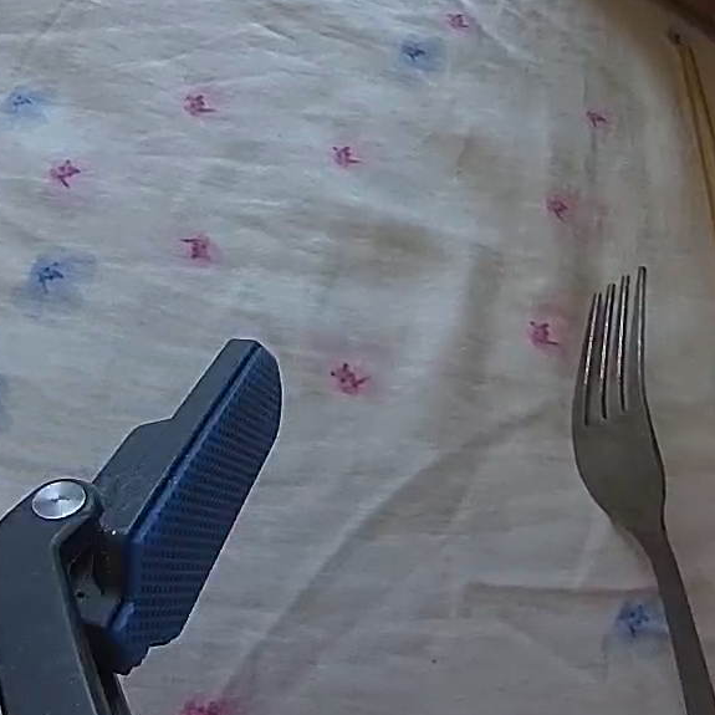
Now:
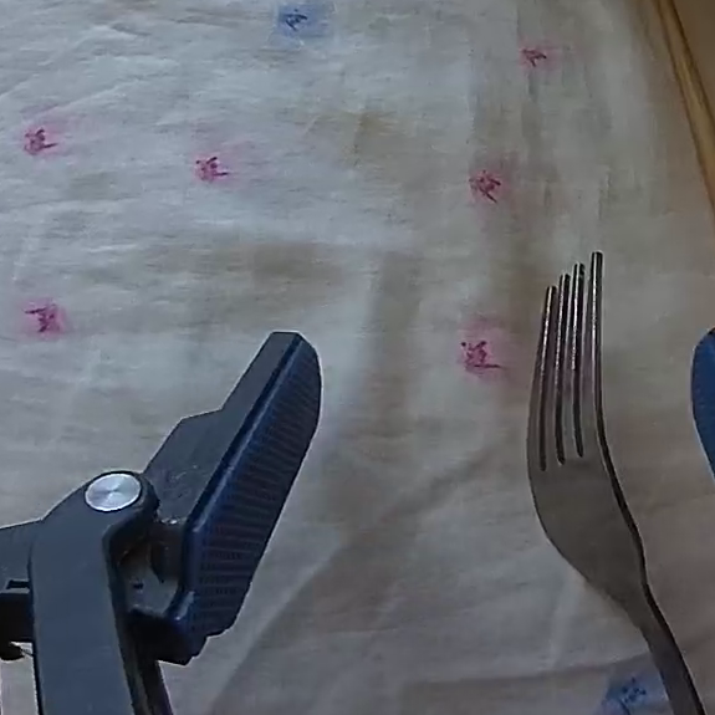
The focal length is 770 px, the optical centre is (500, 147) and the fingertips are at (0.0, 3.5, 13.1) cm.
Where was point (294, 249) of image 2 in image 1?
[409, 229]
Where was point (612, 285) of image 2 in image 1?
[648, 299]
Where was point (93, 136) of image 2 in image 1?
[247, 110]
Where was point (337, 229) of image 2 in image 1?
[443, 220]
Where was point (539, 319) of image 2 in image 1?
[587, 316]
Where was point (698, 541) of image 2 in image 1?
[694, 507]
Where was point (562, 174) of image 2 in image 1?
[611, 211]
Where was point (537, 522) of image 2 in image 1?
[576, 469]
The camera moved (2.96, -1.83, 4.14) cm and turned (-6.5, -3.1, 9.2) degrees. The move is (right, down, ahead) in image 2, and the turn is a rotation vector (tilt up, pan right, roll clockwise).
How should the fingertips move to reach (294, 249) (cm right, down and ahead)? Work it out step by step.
Same point in image 1: (409, 229)
Lens distortion: small
Without the rotation = (409, 229) rotated by (6.5, 3.1, -9.2) degrees = (458, 152)
Parallax in x = 458 − 294 = 164 px
Pixels from centre = 458 − 500 = -42 px
Depth = (focal length × move right − pixels from centre × move ahead) ÷ parallax = (770 × 2.96 − (-42) × 4.14) ÷ 164 = (2279.2 − (-173.88)) ÷ 164 = 2453.08 ÷ 164 = 15.0 cm
Right of the camera = (x − centre x) × depth ÷ focal length = (294 − 500) × 15.0 ÷ 770 = -4.0 cm
Down from the camera = (y − centre y) × depth ÷ focal length = (249 − 147) × 15.0 ÷ 770 = 2.0 cm
Offset = (right, down, depth) − fingertips = (-4.0, 2.0, 15.0) − (0.0, 3.5, 13.1) = (-4.0, -1.5, 1.9) cm
Between the fingers? no
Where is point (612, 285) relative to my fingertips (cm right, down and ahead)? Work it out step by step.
Same point in image 1: (648, 299)
Lens distortion: small
Without the rotation = (648, 299) rotated by (6.5, 3.1, -9.2) degrees = (705, 183)
Parallax in y = 183 − 285 = -102 px
Pixels from centre = 183 − 147 = 36 px
Depth = (focal length × move down − pixels from centre × move ahead) ÷ parallax = (770 × (-1.83) − 36 × 4.14) ÷ (-102) = (-1409.1 − 149.04) ÷ (-102) = -1558.14 ÷ (-102) = 15.3 cm
Right of the camera = (x − centre x) × depth ÷ focal length = (612 − 500) × 15.3 ÷ 770 = 2.2 cm
Down from the camera = (y − centre y) × depth ÷ focal length = (285 − 147) × 15.3 ÷ 770 = 2.7 cm
Offset = (right, down, depth) − fingertips = (2.2, 2.7, 15.3) − (0.0, 3.5, 13.1) = (2.2, -0.8, 2.2) cm
Between the fingers? no
